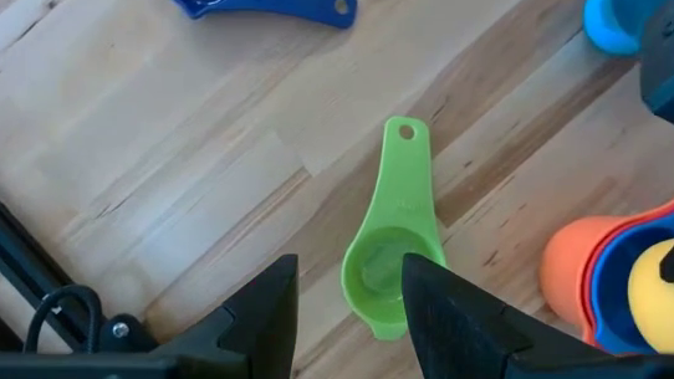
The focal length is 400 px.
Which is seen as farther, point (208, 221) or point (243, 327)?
point (208, 221)

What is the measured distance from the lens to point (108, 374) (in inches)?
1.33

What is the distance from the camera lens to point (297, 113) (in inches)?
11.00

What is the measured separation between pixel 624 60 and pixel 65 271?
421mm

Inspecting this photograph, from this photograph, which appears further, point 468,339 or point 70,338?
point 70,338

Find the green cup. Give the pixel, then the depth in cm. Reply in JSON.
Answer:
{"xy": [392, 245], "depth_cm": 27.0}

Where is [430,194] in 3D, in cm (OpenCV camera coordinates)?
(5.8, 0.3, 25.5)

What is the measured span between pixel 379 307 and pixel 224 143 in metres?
0.153

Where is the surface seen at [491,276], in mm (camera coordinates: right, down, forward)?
(110, 62, 290)

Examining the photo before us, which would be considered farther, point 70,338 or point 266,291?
point 70,338

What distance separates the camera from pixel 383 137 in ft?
0.930

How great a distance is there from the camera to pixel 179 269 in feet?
0.899

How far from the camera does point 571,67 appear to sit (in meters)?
0.293

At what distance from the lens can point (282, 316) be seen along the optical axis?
3.11 inches

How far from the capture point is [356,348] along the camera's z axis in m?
0.282

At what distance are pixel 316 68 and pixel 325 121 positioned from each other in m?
0.036

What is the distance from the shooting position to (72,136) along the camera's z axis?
0.268 metres

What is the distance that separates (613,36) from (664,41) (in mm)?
161
